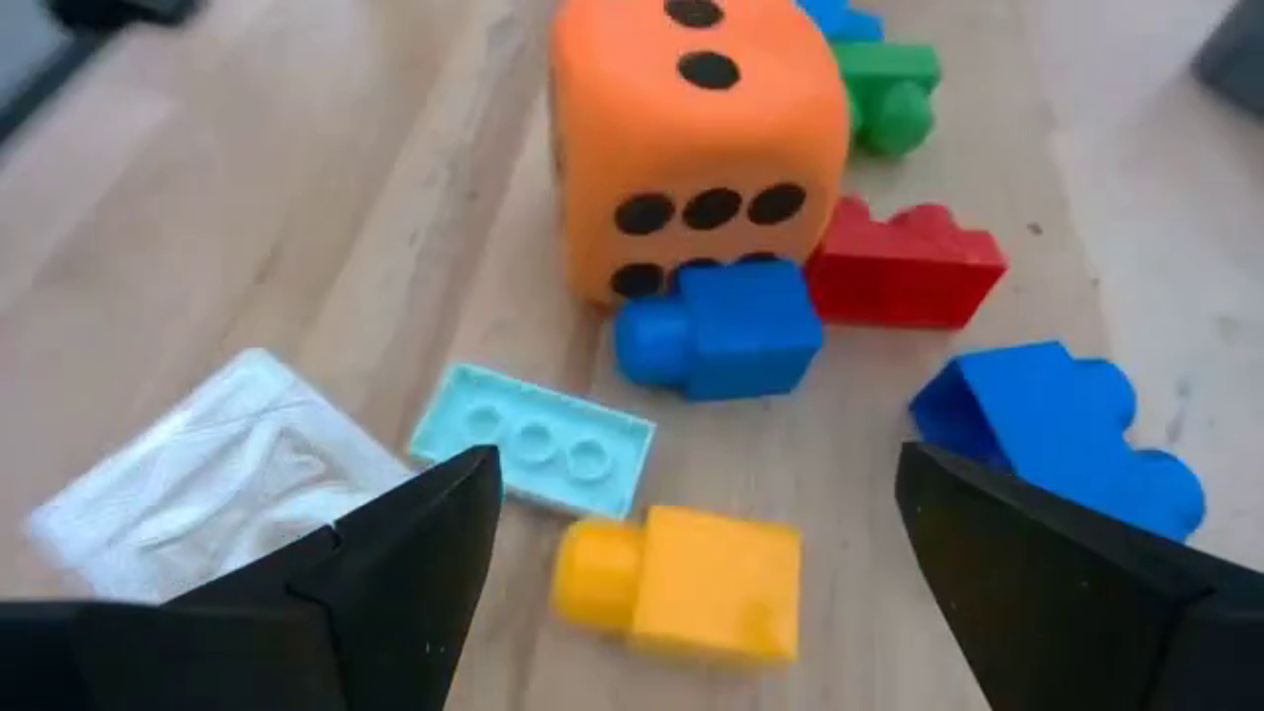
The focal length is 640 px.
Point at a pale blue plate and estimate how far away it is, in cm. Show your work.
Position in the image: (534, 445)
Opposite edges: (424, 408), (640, 478)
Size in pixels = √((640 − 424)² + (478 − 408)²) = 227 px
Real size ≈ 6.6 cm
Depth = focal length × real size / size in pixels = 640 × 6.6 / 227 = 18.6 cm
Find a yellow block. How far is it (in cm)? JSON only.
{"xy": [680, 579], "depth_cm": 14.9}
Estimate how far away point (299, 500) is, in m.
0.162
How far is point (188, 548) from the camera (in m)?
0.154
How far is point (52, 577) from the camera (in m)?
0.165
